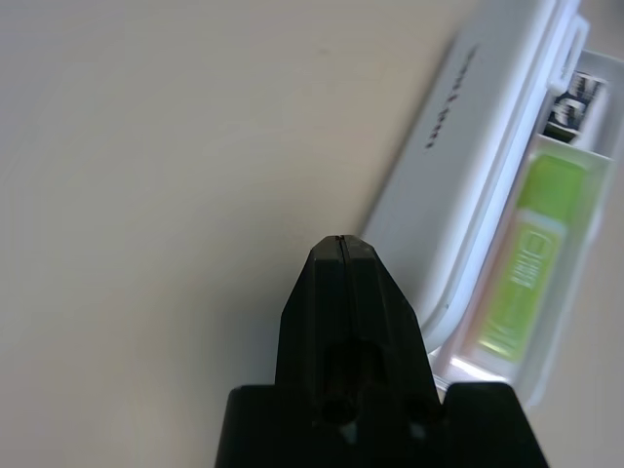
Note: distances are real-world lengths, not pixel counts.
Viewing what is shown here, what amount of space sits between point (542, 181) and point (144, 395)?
0.746ft

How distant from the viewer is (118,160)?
0.738ft

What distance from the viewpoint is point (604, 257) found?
0.634 feet

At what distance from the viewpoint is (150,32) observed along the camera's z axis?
0.26 m

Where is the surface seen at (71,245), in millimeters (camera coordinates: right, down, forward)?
(-131, 5, 209)

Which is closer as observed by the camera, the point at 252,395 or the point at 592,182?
the point at 252,395

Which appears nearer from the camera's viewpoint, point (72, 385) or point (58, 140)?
point (72, 385)

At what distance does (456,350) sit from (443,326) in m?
0.07

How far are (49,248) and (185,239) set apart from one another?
3.01 inches

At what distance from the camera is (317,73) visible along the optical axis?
23.8cm

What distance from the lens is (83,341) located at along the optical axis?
192mm

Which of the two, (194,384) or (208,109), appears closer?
(194,384)

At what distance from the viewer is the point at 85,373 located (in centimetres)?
18.6

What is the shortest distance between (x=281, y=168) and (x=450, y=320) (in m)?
0.13

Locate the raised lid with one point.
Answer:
(459, 176)

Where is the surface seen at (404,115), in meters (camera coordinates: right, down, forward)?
(0.054, -0.070, 0.224)

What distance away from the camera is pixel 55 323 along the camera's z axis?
0.641 feet

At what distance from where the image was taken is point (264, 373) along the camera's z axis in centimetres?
18.3
